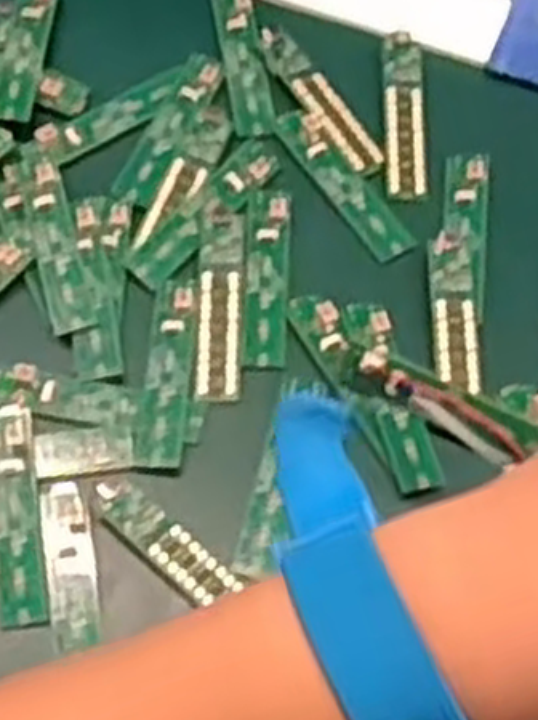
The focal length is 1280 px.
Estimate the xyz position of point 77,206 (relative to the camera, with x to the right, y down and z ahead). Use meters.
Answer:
(-0.079, -0.063, 0.534)

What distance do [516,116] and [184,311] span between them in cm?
17.6

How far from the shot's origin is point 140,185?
1.783ft

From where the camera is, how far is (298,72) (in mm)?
576

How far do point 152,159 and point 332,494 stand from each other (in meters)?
0.299

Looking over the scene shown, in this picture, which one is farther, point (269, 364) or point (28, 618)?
point (269, 364)

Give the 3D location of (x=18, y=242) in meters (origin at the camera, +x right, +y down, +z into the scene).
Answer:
(-0.102, -0.047, 0.526)

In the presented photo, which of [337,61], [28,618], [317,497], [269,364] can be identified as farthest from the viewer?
[337,61]

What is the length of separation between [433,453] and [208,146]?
16.9 centimetres

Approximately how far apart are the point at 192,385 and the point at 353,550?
25.8cm

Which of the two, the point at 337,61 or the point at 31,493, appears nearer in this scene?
the point at 31,493

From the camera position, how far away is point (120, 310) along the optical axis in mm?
514

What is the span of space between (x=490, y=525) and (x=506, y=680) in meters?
0.029

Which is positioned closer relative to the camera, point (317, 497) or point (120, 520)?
point (317, 497)

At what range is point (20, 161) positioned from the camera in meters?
0.545

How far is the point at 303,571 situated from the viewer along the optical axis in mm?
247

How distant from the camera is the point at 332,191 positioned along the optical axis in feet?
1.799

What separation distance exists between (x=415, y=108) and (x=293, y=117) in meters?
0.053

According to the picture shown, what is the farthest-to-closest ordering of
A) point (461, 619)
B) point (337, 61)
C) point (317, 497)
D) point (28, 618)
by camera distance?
point (337, 61), point (28, 618), point (317, 497), point (461, 619)

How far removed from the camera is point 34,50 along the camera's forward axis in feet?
1.882

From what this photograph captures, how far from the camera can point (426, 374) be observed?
0.487 meters

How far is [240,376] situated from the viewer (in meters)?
0.501

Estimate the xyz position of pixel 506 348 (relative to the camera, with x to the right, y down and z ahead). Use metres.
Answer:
(0.095, -0.004, 0.510)
